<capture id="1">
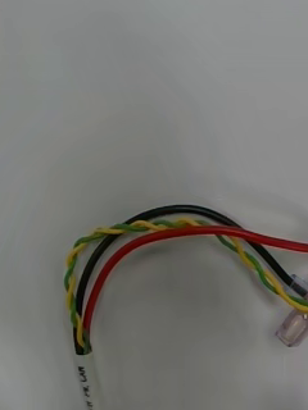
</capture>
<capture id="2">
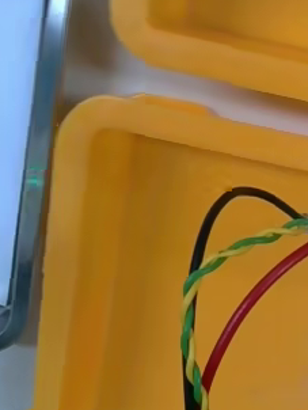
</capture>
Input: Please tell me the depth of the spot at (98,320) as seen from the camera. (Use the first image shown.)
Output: 12.9 cm
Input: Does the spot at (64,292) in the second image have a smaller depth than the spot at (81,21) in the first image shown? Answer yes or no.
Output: no
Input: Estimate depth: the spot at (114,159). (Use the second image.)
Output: 28.6 cm
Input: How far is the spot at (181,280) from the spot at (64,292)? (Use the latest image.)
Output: 8.2 cm
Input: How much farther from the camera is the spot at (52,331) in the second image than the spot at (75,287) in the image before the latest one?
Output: 15.4 cm
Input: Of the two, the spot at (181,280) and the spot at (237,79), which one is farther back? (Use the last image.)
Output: the spot at (181,280)
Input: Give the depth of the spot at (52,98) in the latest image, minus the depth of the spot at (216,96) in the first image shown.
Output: 16.6 cm
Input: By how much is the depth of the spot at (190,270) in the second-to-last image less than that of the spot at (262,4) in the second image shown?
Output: 14.5 cm
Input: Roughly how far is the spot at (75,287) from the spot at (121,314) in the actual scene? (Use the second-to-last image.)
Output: 1.3 cm
